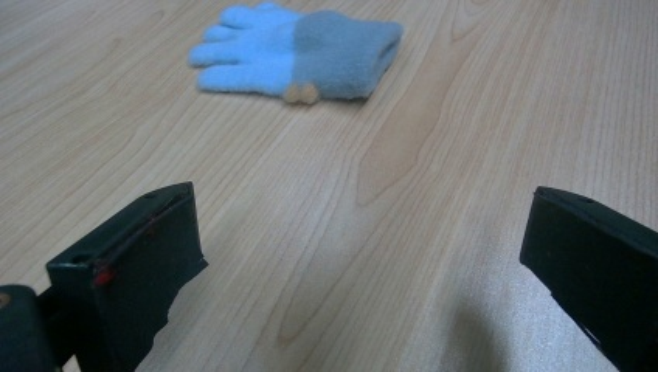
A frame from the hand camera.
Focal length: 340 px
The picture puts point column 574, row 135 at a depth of 14.9 cm.
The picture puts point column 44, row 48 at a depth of 25.2 cm.
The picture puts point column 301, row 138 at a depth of 16.5 cm.
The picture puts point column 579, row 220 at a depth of 7.1 cm.
